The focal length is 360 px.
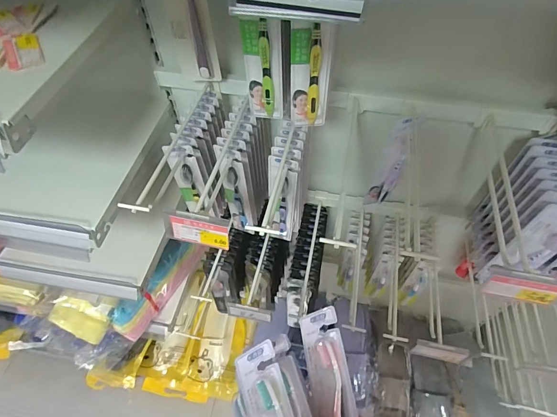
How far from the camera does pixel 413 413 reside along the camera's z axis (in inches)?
43.61

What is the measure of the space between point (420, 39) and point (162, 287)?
0.739 metres

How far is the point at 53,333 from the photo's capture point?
129.5 cm

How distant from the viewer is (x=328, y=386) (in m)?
0.421

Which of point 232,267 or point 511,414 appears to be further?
point 511,414

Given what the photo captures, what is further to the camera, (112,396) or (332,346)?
(112,396)

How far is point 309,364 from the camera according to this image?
459 mm

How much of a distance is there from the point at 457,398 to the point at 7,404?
152.6cm

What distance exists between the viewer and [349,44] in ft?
1.795

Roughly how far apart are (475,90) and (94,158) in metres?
0.689

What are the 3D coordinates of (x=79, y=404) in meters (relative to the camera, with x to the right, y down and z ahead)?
(-0.708, 0.700, 1.291)

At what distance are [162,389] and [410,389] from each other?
80.3cm

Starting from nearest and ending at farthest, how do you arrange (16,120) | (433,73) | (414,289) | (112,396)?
(16,120) < (433,73) < (414,289) < (112,396)

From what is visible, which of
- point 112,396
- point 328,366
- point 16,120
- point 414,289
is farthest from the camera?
point 112,396

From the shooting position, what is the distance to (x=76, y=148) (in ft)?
2.177

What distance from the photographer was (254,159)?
1.941ft

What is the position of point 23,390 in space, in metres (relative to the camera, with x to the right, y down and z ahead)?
(-0.911, 0.653, 1.295)

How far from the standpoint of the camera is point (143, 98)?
0.697 metres

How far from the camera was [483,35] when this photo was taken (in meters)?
0.560

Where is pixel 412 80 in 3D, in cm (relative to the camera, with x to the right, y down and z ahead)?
(23.5, -22.6, 63.8)

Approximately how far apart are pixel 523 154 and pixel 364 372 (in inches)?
33.98

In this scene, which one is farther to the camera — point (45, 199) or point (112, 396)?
point (112, 396)

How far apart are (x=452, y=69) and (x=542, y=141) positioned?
0.597 feet
